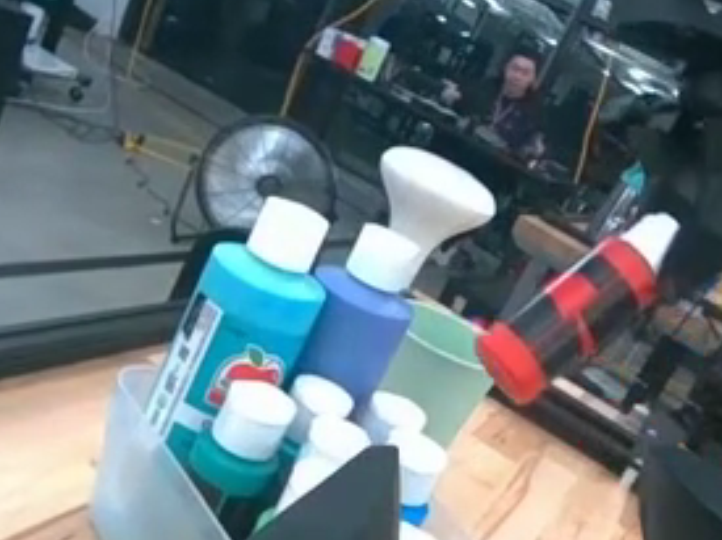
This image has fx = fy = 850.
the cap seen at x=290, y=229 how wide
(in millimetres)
~27 mm
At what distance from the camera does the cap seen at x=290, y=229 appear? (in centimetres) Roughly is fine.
~34 cm
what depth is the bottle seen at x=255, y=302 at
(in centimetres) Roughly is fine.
~33 cm
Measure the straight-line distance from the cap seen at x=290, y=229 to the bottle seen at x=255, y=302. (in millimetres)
~32 mm
